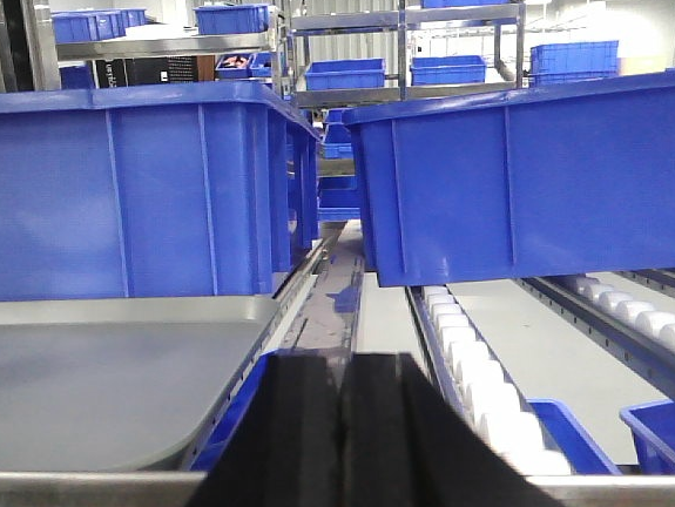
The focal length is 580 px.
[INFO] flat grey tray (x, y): [86, 379]
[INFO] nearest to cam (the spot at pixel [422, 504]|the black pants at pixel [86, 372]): not in this picture
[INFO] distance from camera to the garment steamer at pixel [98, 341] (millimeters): not in frame
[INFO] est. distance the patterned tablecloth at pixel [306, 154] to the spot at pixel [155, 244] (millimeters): not in the image
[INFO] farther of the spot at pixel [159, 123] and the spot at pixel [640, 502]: spot at pixel [159, 123]
